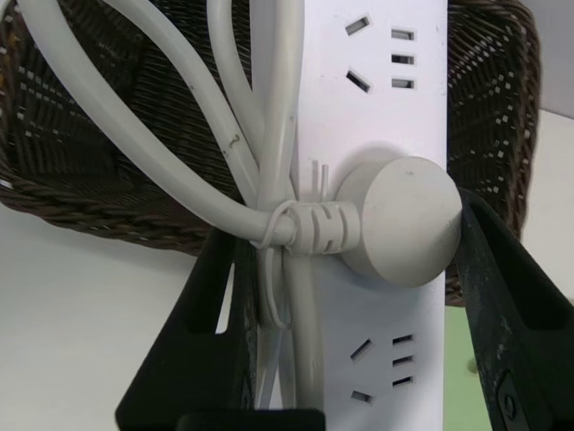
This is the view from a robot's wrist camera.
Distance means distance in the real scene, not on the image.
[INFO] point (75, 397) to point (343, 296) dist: 25 cm
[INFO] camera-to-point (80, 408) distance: 30 cm
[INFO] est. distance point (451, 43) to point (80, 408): 35 cm
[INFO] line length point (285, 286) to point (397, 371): 5 cm
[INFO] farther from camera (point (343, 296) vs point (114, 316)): point (114, 316)
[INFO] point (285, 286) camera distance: 13 cm
